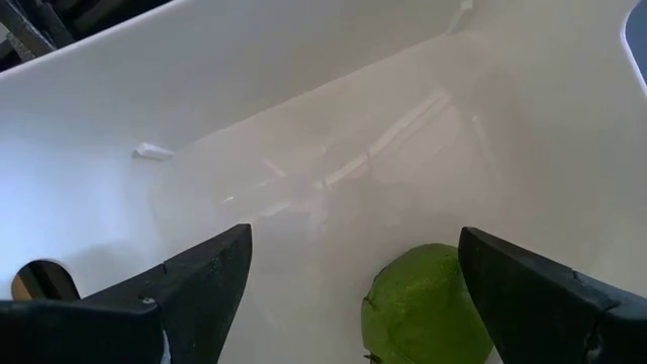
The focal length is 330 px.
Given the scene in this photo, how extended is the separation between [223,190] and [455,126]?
11.5 centimetres

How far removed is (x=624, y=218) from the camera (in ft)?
0.47

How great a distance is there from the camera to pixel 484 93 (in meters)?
0.15

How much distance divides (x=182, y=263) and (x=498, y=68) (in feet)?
0.51

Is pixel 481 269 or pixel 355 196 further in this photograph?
pixel 355 196

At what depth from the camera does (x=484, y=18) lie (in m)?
0.15

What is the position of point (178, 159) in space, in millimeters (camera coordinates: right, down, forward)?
(-74, -14, 163)

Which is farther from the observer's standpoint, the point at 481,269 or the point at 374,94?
the point at 374,94

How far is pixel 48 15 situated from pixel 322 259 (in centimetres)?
18.0

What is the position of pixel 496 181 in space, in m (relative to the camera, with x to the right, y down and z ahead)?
(0.079, -0.002, 0.151)

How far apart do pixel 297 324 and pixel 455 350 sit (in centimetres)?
7.7

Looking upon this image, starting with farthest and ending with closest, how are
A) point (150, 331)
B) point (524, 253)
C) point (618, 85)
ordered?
point (618, 85) > point (524, 253) > point (150, 331)

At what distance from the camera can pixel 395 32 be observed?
0.501ft

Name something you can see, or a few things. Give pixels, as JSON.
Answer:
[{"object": "green fruit", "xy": [430, 302]}]

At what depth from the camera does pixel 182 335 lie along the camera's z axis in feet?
0.22

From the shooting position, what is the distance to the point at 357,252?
15.6 centimetres

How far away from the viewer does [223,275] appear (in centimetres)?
8.4

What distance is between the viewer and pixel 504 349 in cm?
8.3
